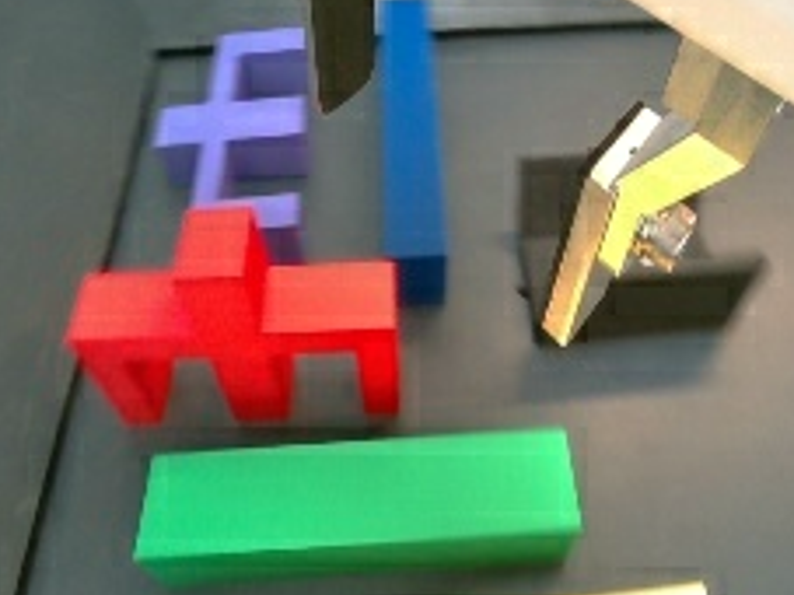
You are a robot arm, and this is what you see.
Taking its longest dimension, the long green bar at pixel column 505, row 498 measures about 20 cm.
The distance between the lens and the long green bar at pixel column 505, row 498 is 25 cm.
